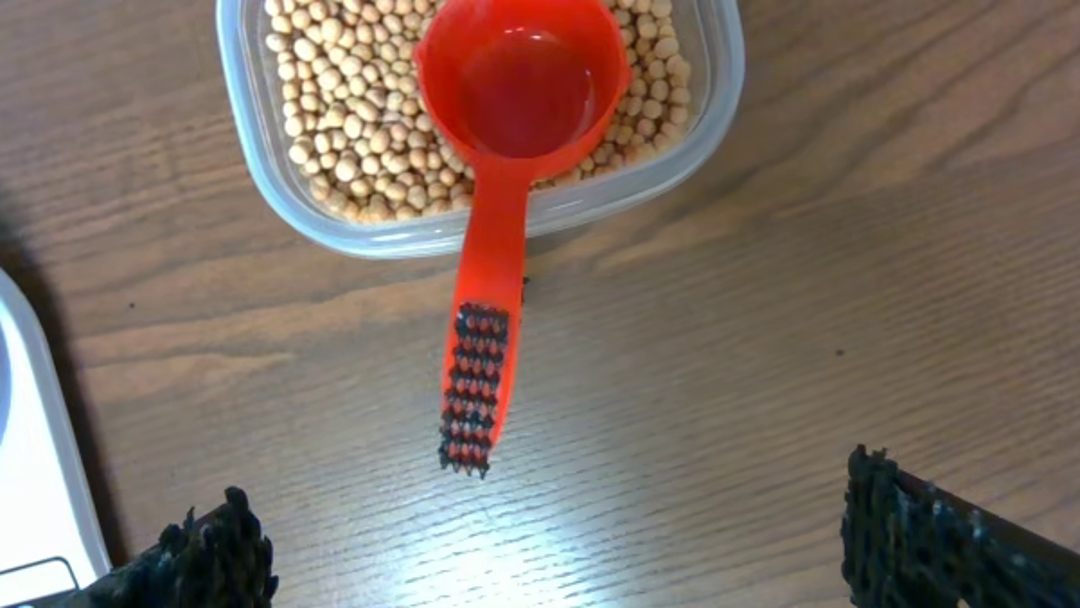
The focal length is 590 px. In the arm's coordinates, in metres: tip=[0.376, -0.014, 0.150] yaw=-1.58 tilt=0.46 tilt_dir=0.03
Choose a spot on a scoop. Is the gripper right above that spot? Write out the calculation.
Scoop: at (522, 60)
Going straight down, the gripper lands at: (543, 413)
Gap right in the picture ≈ -0.007 m
Gap up in the picture ≈ 0.130 m
Picture right, in the arm's axes = (cos(yaw), sin(yaw)) = (cos(-1.58), sin(-1.58)) = (-0.009, -1.000)
Picture up, in the arm's axes = (-sin(yaw), cos(yaw)) = (1.000, -0.009)
Move = gap right · picture right + gap up · picture up = -0.007 · (-0.009, -1.000) + 0.130 · (1.000, -0.009) = (0.130, 0.006) m
Goal = tip + move = (0.376, -0.014) + (0.130, 0.006) = (0.506, -0.008) m
Length of the move = √(0.130² + 0.006²) = 0.130 m
Lined up (within 0.02 m)? 0.130 ≥ 0.02, so no
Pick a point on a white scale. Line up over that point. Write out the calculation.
White scale: at (33, 540)
Going straight down, the gripper lands at: (543, 413)
Gap right in the picture ≈ -0.212 m
Gap up in the picture ≈ -0.052 m
Picture right, in the arm's axes = (cos(yaw), sin(yaw)) = (cos(-1.58), sin(-1.58)) = (-0.009, -1.000)
Picture up, in the arm's axes = (-sin(yaw), cos(yaw)) = (1.000, -0.009)
Move = gap right · picture right + gap up · picture up = -0.212 · (-0.009, -1.000) + (-0.052) · (1.000, -0.009) = (-0.050, 0.212) m
Goal = tip + move = (0.376, -0.014) + (-0.050, 0.212) = (0.326, 0.198) m
Length of the move = √((-0.050)² + 0.212²) = 0.218 m
Already lined up (within 0.02 m)? 0.218 ≥ 0.02, so no
